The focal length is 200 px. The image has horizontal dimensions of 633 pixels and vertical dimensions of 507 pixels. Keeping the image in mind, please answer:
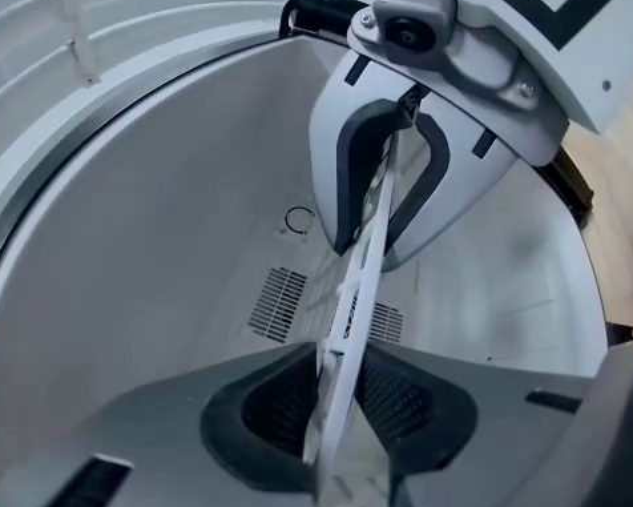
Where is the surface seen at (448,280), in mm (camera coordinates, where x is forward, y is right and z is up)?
(309, 229, -50)

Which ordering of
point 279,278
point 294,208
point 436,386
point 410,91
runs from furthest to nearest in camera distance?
point 294,208
point 279,278
point 410,91
point 436,386

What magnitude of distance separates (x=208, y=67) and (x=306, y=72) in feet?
0.385

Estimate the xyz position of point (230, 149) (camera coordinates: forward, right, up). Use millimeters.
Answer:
(122, -60, 70)

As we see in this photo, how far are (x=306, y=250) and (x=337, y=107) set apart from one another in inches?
7.87

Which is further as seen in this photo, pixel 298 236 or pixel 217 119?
pixel 298 236

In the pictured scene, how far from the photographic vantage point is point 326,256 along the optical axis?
278 mm

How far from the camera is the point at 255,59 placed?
9.4cm

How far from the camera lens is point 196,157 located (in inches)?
3.74

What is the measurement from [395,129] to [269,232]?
0.681 ft

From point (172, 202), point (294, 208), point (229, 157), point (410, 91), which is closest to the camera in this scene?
point (410, 91)

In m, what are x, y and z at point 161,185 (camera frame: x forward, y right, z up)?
(0.081, -0.075, 0.031)

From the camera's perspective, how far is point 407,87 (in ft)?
0.240

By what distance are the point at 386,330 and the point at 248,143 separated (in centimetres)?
26.8

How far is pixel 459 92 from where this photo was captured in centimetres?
6.2

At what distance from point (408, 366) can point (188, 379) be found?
57 millimetres

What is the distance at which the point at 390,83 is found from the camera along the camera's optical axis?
7.5cm

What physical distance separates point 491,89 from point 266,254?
25.8 centimetres

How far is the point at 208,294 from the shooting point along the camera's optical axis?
0.190 m

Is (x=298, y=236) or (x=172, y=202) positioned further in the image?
(x=298, y=236)

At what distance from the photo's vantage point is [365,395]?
69mm

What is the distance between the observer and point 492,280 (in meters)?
0.263

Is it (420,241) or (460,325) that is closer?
(420,241)
